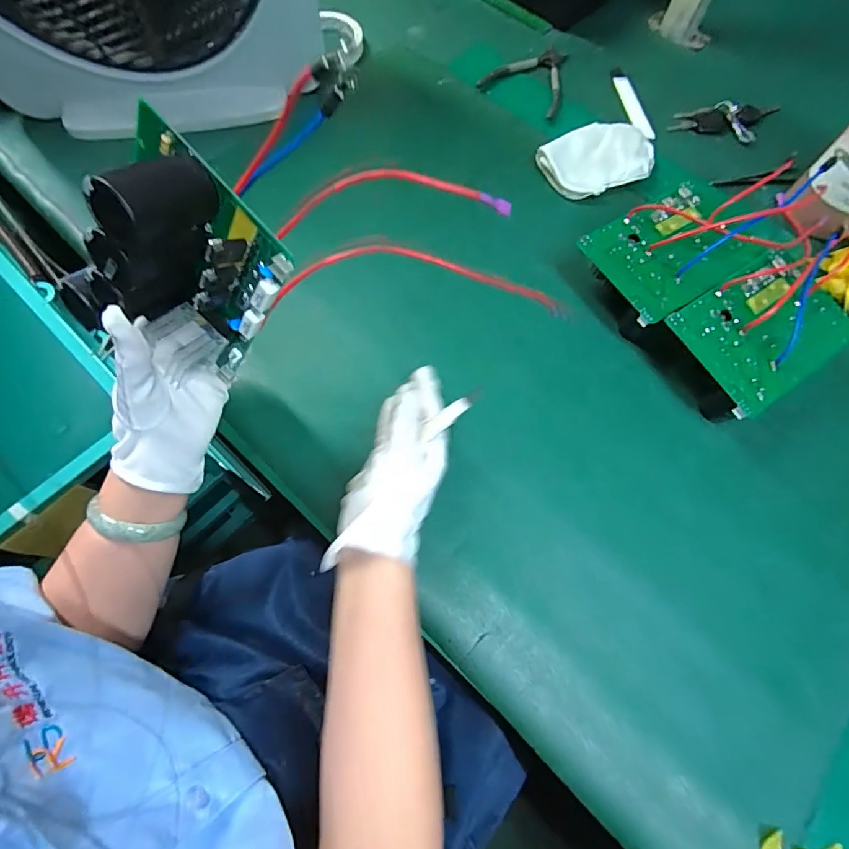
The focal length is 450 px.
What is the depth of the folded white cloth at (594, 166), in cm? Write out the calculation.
Edges: (544, 177), (650, 140)
Physical size ~ 13.2 cm
Size in pixels = sqrt((650 - 544)**2 + (177 - 140)**2) = 112 px
Depth = focal length * physical size / size in pixels = 450 * 13.2 / 112 = 53.0 cm
